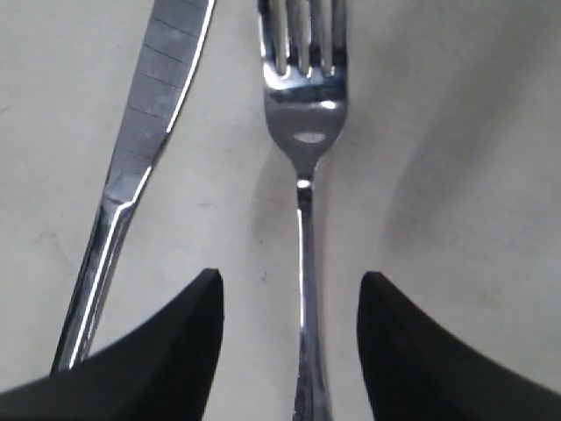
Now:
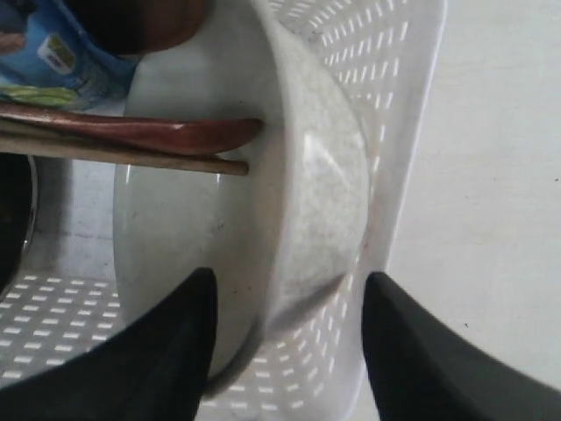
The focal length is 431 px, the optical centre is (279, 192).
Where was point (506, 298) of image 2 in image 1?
out of view
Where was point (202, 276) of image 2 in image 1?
on the gripper
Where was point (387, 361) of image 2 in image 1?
on the gripper
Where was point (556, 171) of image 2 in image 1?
out of view
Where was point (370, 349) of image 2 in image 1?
on the gripper
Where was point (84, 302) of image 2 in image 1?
out of view
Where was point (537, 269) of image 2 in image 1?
out of view
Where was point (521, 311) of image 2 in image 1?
out of view
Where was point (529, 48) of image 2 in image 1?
out of view
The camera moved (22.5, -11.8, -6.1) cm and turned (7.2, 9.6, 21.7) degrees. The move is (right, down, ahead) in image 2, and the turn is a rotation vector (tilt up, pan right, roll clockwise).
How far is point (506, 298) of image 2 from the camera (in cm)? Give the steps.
Same point in image 1: out of view, so can't triangulate
Depth by eye: about 23.6 cm
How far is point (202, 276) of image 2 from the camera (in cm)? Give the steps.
Same point in image 1: it moves with the camera, so can't triangulate
Depth by eye: about 11.5 cm
